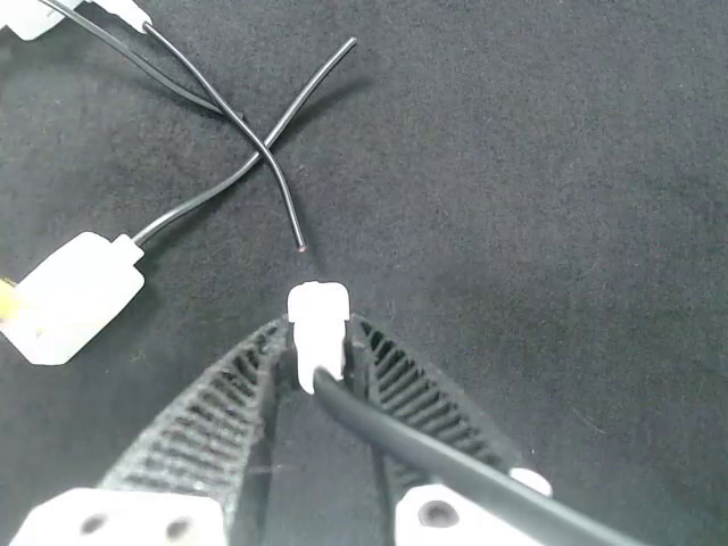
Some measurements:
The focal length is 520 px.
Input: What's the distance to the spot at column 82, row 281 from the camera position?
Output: 19.2cm
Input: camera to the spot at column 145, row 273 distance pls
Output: 21.6cm
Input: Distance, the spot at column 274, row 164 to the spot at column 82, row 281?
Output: 8.9cm
